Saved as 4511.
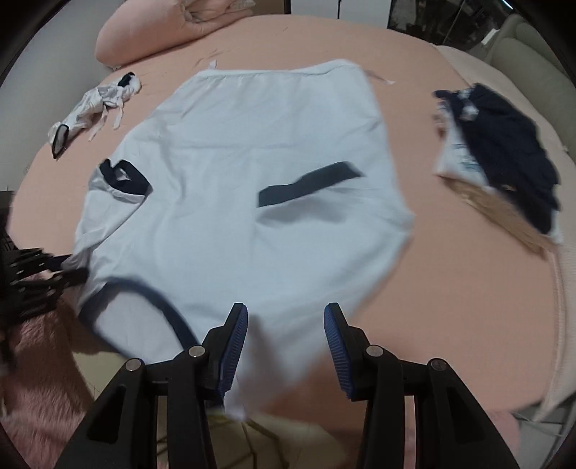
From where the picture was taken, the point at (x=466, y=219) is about 19.5 centimeters away.
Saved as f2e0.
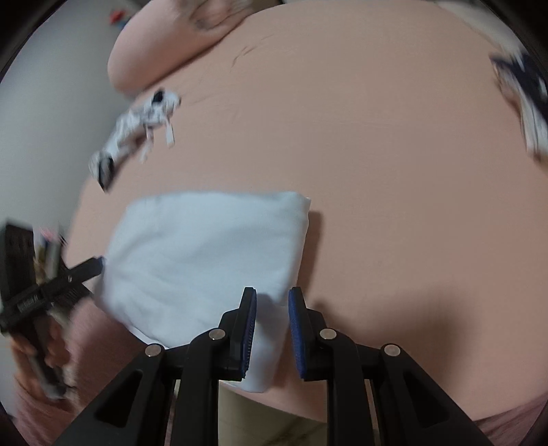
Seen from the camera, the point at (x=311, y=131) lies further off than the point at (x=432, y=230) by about 7.4 centimeters.
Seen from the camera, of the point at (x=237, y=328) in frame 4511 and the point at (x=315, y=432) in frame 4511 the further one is the point at (x=315, y=432) in frame 4511.
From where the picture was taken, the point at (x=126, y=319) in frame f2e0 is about 15.0 centimeters away.
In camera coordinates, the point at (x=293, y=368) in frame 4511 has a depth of 15.5 centimeters.
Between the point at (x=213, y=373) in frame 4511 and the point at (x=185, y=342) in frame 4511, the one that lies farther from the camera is the point at (x=185, y=342) in frame 4511.
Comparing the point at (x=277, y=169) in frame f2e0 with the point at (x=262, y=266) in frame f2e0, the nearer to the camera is the point at (x=262, y=266) in frame f2e0.
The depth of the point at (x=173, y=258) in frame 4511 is 19.0 centimeters.
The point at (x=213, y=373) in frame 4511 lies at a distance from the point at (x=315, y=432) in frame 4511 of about 13.4 centimeters.
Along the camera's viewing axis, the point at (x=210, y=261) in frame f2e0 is 13.6 centimeters out.
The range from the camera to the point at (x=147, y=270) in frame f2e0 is 14.9 centimeters.
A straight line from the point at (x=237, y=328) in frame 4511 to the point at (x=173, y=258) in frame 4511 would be 13.1 centimeters long.
